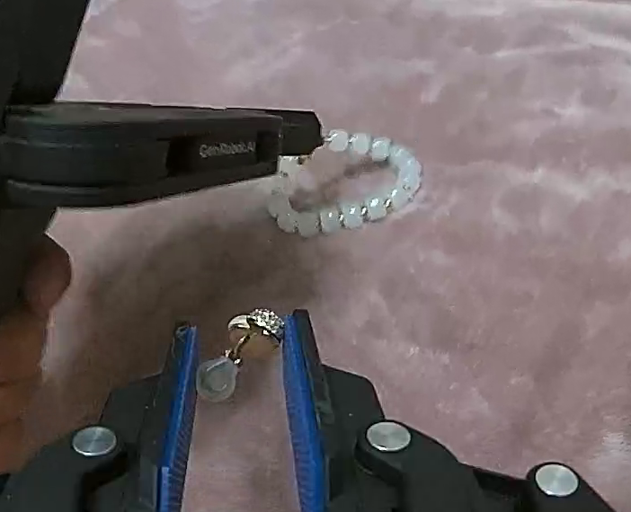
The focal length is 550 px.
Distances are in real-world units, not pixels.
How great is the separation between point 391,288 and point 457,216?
0.04m

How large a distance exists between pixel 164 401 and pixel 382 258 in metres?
0.14

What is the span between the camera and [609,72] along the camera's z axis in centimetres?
23.5

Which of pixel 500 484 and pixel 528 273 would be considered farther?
pixel 528 273

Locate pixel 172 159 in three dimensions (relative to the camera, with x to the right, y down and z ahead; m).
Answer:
(-0.033, -0.022, 0.123)

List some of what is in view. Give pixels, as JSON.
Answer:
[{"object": "bracelet", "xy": [357, 182]}]

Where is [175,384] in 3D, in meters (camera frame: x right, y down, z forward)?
(-0.025, 0.024, 0.096)

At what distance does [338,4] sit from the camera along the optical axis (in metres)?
0.37

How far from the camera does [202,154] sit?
0.13 metres

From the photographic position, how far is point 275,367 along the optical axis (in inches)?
7.83

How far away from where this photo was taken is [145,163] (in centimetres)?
11.2

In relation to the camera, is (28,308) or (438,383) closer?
(28,308)

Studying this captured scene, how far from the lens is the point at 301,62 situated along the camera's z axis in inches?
12.86

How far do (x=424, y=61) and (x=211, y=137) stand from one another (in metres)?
0.20

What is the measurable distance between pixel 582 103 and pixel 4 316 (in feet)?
0.80

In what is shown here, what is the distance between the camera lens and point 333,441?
0.280 ft

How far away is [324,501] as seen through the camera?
74 mm

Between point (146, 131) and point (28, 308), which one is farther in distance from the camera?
point (28, 308)
